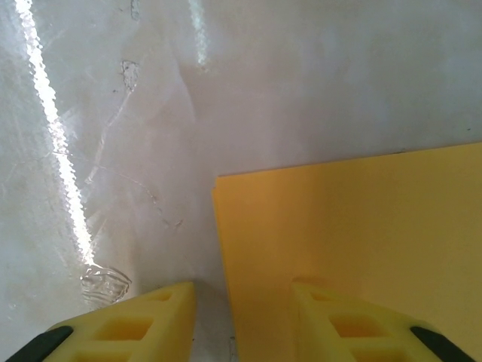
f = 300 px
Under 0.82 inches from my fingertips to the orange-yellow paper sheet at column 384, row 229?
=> No.
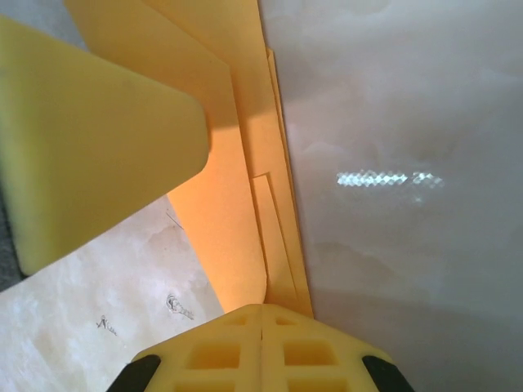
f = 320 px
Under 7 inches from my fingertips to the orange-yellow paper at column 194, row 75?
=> Yes.
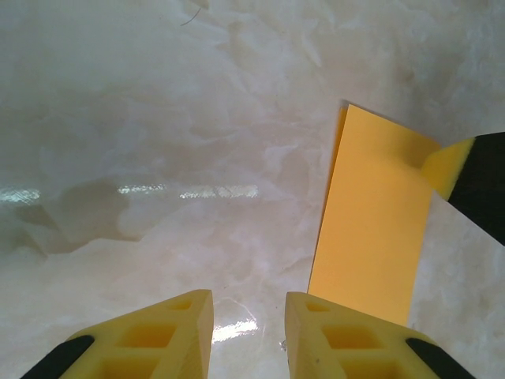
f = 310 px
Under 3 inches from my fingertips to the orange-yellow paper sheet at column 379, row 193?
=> No.
